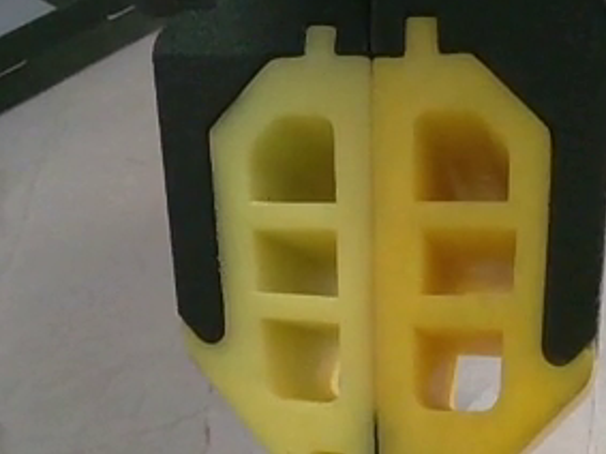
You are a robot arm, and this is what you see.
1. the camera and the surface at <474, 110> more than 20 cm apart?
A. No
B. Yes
A. No
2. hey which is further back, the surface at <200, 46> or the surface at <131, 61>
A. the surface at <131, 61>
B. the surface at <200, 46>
A. the surface at <131, 61>
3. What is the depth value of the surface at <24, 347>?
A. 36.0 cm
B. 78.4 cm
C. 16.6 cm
A. 36.0 cm
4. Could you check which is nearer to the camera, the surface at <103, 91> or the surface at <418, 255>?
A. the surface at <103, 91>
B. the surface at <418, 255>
B. the surface at <418, 255>
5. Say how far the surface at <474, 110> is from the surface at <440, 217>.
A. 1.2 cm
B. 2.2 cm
A. 1.2 cm
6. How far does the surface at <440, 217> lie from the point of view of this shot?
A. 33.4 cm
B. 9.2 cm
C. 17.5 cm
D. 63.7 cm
B. 9.2 cm
